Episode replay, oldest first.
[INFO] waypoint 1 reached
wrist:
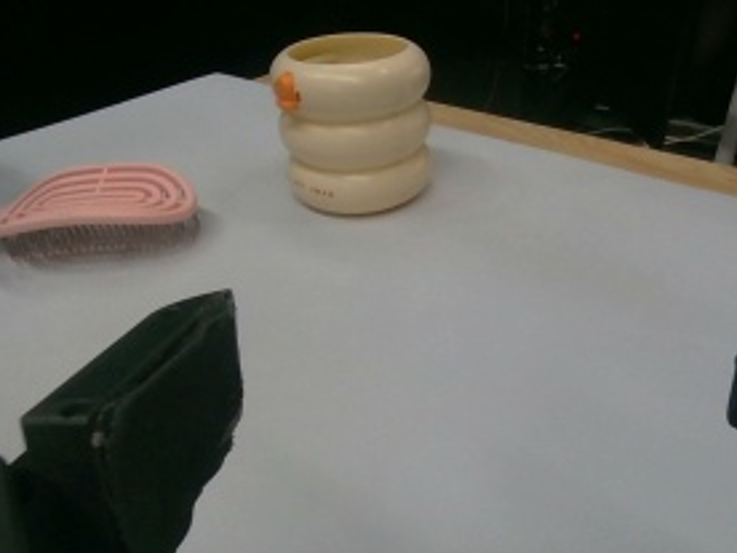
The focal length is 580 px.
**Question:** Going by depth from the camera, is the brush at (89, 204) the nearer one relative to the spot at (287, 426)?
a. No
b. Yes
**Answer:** a

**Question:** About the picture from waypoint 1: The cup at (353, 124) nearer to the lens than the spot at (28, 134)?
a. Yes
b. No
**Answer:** a

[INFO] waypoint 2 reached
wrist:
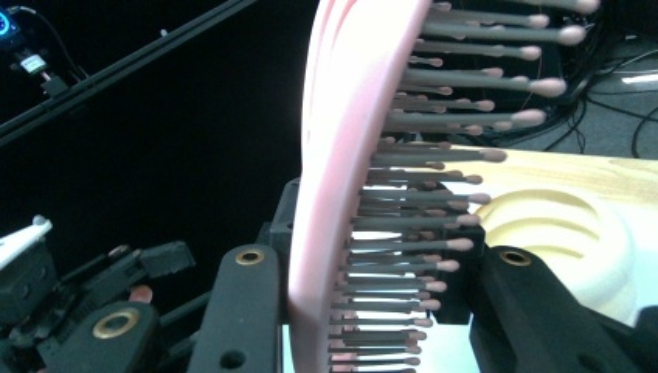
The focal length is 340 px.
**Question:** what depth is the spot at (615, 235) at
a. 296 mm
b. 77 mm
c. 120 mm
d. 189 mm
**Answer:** d

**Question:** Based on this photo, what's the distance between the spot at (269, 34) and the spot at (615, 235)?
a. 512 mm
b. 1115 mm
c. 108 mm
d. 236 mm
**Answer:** b

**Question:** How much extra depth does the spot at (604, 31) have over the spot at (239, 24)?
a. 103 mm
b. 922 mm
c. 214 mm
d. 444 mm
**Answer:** d

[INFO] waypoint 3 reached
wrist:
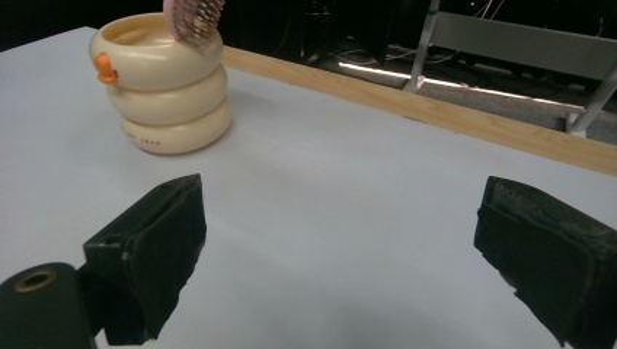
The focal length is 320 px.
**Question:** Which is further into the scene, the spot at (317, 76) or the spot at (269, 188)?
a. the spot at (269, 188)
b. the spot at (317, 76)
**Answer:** b

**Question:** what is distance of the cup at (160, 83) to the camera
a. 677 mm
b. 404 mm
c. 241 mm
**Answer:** c

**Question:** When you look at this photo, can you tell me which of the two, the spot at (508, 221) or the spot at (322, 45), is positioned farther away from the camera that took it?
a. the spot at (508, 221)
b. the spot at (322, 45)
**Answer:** b

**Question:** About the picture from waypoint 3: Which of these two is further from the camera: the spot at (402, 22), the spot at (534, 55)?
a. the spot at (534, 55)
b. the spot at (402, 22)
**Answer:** b

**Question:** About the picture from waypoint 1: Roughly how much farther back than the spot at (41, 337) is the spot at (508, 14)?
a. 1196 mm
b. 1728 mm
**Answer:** a

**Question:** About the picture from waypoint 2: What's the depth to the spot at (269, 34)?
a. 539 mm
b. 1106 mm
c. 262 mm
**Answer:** b

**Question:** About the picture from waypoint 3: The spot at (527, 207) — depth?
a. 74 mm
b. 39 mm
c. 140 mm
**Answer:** a

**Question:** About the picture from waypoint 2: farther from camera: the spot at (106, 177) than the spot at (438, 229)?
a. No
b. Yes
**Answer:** b

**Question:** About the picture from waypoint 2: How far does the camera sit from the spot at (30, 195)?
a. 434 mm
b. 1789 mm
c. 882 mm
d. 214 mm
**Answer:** c

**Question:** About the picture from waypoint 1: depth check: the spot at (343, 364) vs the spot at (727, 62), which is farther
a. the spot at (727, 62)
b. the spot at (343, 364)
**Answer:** a

